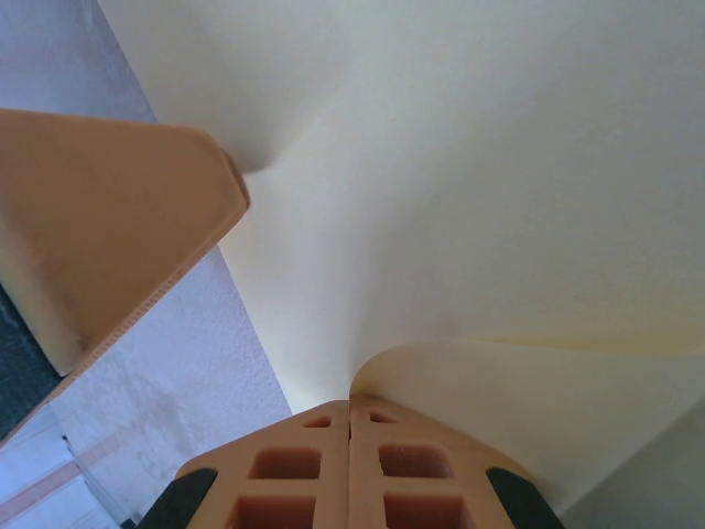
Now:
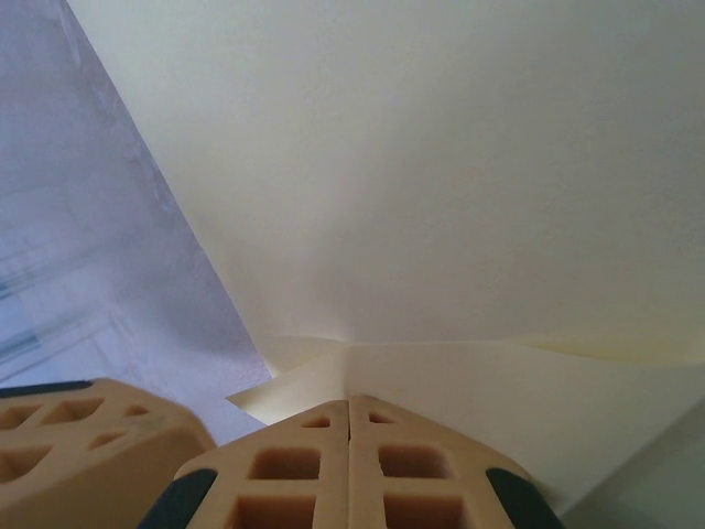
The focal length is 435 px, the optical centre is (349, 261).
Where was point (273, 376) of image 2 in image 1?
[279, 366]
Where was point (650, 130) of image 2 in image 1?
out of view
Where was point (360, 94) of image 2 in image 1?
[420, 64]
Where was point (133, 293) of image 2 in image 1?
hidden
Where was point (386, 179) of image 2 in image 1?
[438, 156]
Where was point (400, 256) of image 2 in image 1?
[444, 239]
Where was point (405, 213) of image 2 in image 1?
[456, 193]
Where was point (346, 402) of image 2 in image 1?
moved
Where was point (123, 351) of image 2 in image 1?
hidden
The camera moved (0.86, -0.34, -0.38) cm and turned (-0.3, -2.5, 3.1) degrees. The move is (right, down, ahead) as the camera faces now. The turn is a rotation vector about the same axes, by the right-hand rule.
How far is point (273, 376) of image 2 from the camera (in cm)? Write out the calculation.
In image 1: (279, 366)
Lens distortion: small
With the camera's turn undone = (279, 366) rotated by (0.3, 2.5, -3.1) degrees = (304, 366)
Shift in x = 304 - 273 = 31 px
Pixels from centre = 304 - 349 = -45 px
Depth = (focal length * move right - pixels from centre * move ahead) / shift = (435 * 0.86 - (-45) * (-0.38)) / 31 = (374.1 - 17.1) / 31 = 357 / 31 = 11.5 cm
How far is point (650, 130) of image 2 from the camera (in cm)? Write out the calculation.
In image 1: out of view, so can't triangulate
Estimated depth ≈ 3.9 cm
